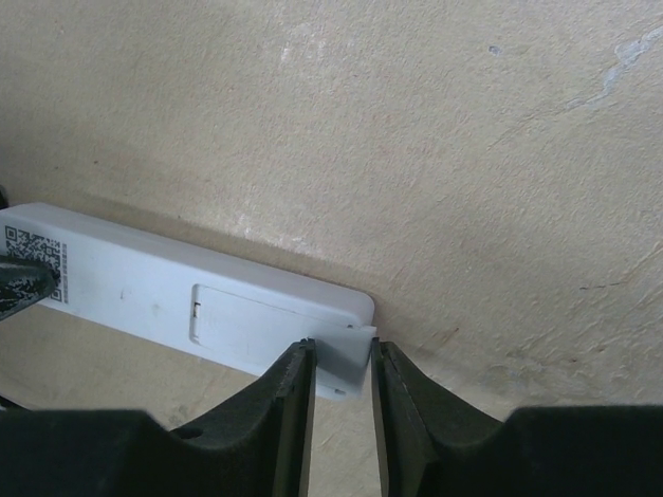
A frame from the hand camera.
How far forward must the end effector still travel before its fingertips come level with the black QR code in cm? 4.0
I need to line up with the black QR code. How far sideways in cm? 11.9 to the left
